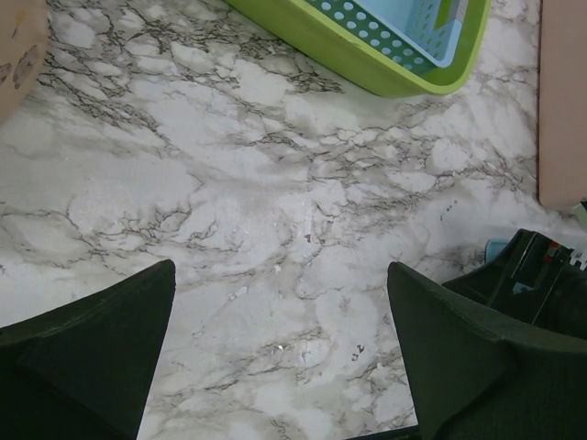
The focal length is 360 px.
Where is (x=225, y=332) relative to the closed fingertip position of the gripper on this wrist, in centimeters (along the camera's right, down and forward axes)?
(-5.9, 8.0, 18.0)

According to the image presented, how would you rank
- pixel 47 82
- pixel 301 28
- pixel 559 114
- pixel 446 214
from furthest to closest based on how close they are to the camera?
pixel 559 114, pixel 446 214, pixel 301 28, pixel 47 82

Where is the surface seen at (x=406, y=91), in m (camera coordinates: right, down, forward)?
(0.116, -0.140, 0.377)

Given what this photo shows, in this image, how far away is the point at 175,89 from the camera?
0.323m

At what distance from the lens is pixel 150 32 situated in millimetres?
316

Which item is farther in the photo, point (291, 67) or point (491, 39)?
point (491, 39)

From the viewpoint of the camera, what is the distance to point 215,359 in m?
0.323

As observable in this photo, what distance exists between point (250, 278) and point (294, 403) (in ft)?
0.439

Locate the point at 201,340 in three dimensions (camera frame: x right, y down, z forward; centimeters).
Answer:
(-8.5, 10.3, 31.9)

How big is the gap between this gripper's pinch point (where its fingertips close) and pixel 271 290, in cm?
20.8

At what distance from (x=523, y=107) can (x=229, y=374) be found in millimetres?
569

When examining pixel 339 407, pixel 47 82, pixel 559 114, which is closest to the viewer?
pixel 47 82

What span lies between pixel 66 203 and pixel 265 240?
6.70 inches

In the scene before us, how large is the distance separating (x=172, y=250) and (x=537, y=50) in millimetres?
644

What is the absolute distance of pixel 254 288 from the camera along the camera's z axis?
0.343 meters

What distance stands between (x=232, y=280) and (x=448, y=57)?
0.997ft

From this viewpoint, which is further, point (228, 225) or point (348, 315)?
point (348, 315)

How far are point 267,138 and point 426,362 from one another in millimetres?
292

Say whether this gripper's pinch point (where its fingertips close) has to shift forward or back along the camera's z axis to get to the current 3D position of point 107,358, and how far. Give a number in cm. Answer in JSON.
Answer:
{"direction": "back", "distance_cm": 5.4}

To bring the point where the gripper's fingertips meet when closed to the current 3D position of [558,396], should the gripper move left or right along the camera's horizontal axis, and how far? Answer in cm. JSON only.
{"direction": "right", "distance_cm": 4.7}

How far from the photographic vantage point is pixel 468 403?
80mm

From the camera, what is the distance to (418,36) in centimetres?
41.2

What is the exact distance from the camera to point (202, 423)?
1.032 feet

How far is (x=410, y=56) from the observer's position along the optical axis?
354mm

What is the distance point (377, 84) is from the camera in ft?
1.265

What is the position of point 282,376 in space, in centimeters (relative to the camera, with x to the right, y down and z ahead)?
(-1.4, 14.8, 35.0)

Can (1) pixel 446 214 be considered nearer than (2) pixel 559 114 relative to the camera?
Yes
